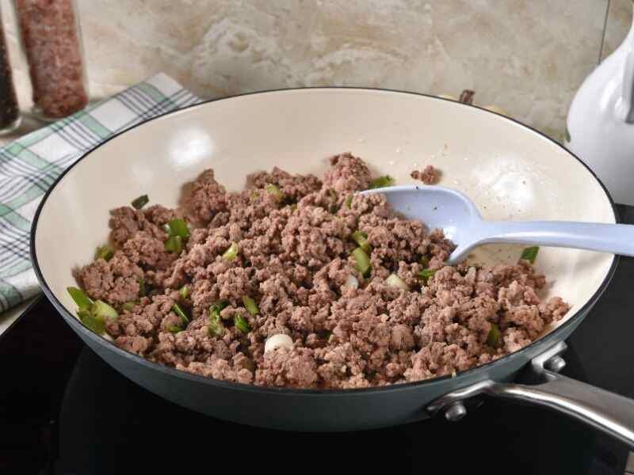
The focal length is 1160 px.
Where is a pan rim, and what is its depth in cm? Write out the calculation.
Location: (311, 391)
Endpoints: (37, 276), (612, 272)
Span in pixels = √((612 - 37)² + (276 - 272)²) = 575 px
True span ≈ 29.5 cm
Distance = focal length × true span / span in pixels = 1160 × 29.5 / 575 = 59.5 cm
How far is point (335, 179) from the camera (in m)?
0.812
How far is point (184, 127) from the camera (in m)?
0.816
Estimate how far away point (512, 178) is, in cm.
78.9
